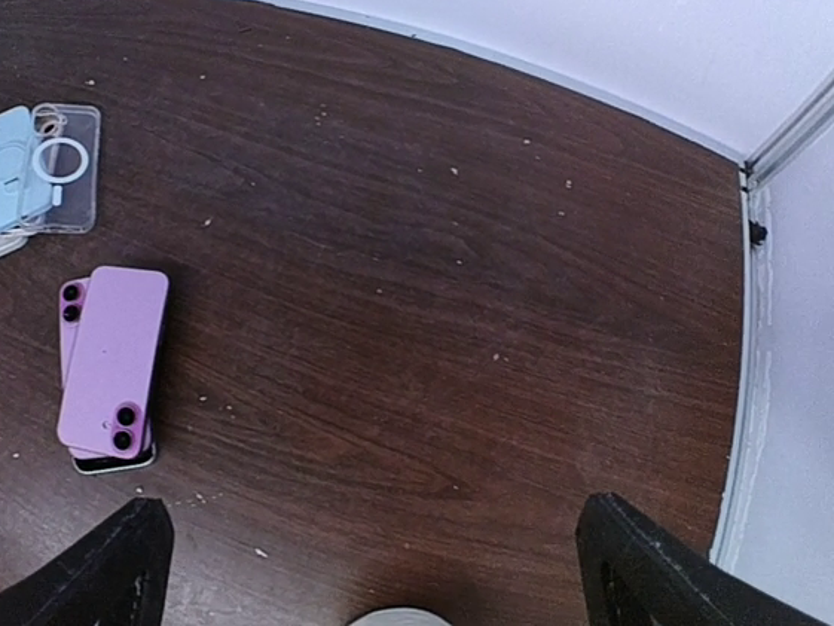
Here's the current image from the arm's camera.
Please estimate how far the purple phone at (101, 418) lies ahead of the gripper tips along its pointing axis.
The purple phone at (101, 418) is 187 millimetres ahead.
Left or right of the claw is the purple phone at (101, 418)?
The purple phone at (101, 418)? left.
